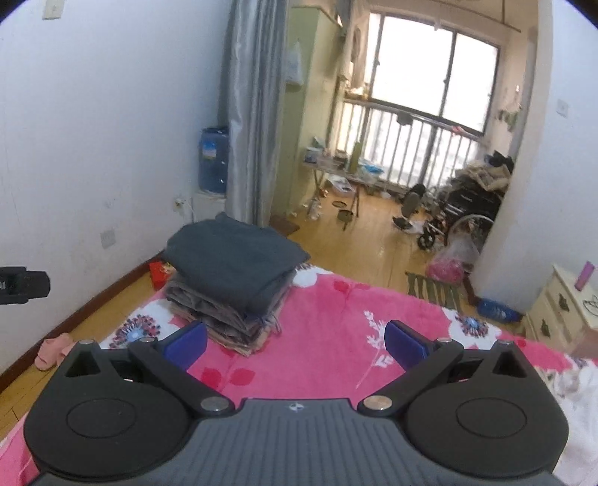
(1) Roughly how far is point (496, 88) from point (488, 162) in the actual scene?
Solution: Point (496, 88) and point (488, 162) sit about 1.4 metres from each other.
(2) Roughly how far is point (478, 110) from point (268, 84) in the actual scene?
Solution: Point (478, 110) and point (268, 84) sit about 2.4 metres from each other.
(3) Roughly how far is point (130, 221) from point (323, 190) in the actual scene?
Solution: Point (130, 221) and point (323, 190) sit about 1.9 metres from each other.
(4) I need to know which of point (496, 88) and point (512, 312) is farther from the camera.
Solution: Between point (512, 312) and point (496, 88), the one that lies farther from the camera is point (496, 88).
(5) the depth at point (488, 162)?
Solution: Judging by eye, point (488, 162) is 1.5 metres from the camera.
(6) From where the camera stands, is point (323, 190) or point (268, 84) closer?
Solution: For point (323, 190) versus point (268, 84), closer to the camera is point (268, 84).
(7) Looking at this photo, is point (478, 110) or point (130, 221) farther from where the picture was taken?
Solution: Between point (130, 221) and point (478, 110), the one that lies farther from the camera is point (478, 110).
